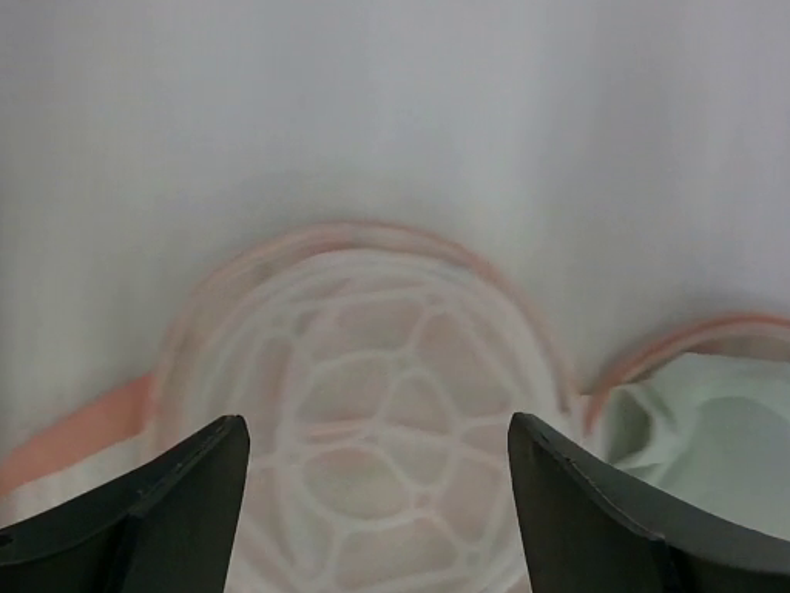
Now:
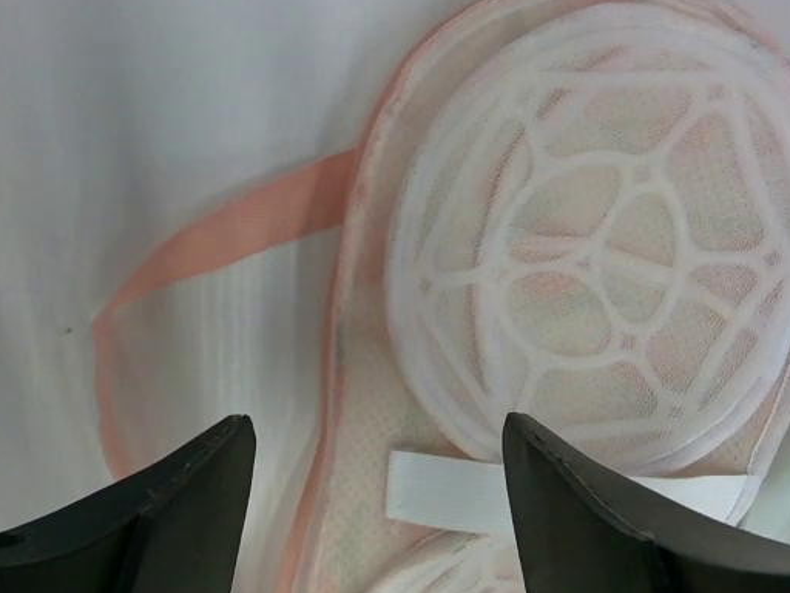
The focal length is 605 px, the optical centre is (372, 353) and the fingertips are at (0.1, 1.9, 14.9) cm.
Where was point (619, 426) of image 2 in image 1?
[424, 578]
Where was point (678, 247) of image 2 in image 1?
[448, 417]
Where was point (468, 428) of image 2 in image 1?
out of view
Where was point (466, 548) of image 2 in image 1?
out of view
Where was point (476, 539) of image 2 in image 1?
out of view
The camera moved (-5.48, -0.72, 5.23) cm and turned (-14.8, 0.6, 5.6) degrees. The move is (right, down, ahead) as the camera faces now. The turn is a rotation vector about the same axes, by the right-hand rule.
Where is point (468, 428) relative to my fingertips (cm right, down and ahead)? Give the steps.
Match in image 1: out of view, so can't triangulate
Estimated depth ≈ 19.3 cm
Right of the camera = (x - centre x) × depth / focal length = (468 - 372) × 19.3 / 605 = 3.1 cm
Down from the camera = (y - centre y) × depth / focal length = (428 - 353) × 19.3 / 605 = 2.4 cm
From the fingertips = (right, down, depth) - fingertips = (3.1, 2.4, 19.3) - (0.1, 1.9, 14.9) = (3.0, 0.5, 4.4) cm
Between the fingers? no
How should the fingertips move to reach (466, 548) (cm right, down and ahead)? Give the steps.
Match in image 1: out of view, so can't triangulate
Estimated depth ≈ 20.9 cm
Right of the camera = (x - centre x) × depth / focal length = (466 - 372) × 20.9 / 605 = 3.2 cm
Down from the camera = (y - centre y) × depth / focal length = (548 - 353) × 20.9 / 605 = 6.7 cm
From the fingertips = (right, down, depth) - fingertips = (3.2, 6.7, 20.9) - (0.1, 1.9, 14.9) = (3.1, 4.8, 6.0) cm
Between the fingers? no
